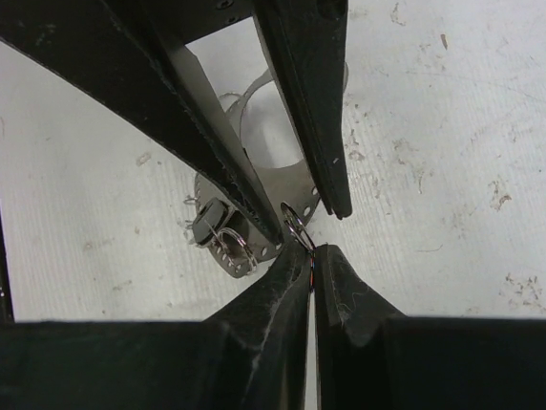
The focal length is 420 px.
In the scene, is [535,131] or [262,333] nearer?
[262,333]

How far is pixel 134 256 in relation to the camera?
0.991 ft

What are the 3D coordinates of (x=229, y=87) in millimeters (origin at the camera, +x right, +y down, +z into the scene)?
(-31, -87, 312)

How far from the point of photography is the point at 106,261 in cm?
30.4

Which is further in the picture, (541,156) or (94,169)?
(94,169)

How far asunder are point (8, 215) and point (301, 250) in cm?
26.9

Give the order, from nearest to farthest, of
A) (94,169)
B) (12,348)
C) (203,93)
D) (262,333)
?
(12,348) < (262,333) < (203,93) < (94,169)

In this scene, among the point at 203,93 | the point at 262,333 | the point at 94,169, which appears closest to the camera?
the point at 262,333

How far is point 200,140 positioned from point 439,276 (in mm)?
221

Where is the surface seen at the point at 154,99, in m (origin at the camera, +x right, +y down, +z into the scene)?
(-0.027, -0.024, 0.099)

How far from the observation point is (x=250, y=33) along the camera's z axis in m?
0.32

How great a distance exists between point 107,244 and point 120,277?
26 mm

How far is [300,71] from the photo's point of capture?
0.336ft

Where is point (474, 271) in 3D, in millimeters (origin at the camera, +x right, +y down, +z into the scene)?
(140, 46, 272)

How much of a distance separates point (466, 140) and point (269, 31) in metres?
0.24

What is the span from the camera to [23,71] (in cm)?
33.3

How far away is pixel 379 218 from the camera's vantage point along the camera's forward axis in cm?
28.6

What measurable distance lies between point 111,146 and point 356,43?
197 millimetres

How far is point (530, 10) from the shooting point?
0.965 ft

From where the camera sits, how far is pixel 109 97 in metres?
0.10

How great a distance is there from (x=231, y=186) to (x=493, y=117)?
0.24 meters

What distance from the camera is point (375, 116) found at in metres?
0.30
